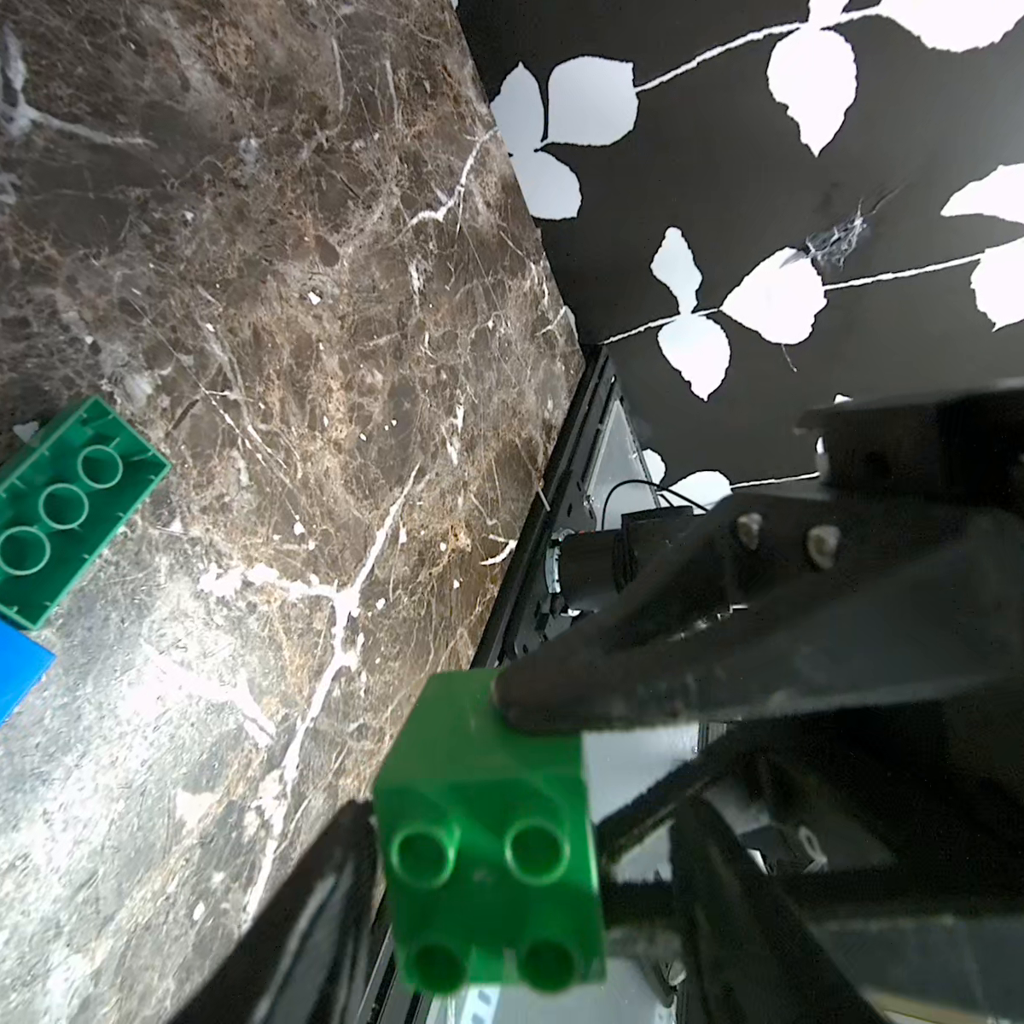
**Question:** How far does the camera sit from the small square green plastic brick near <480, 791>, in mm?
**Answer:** ~81 millimetres

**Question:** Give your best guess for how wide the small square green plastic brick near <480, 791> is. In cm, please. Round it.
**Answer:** ~3 centimetres

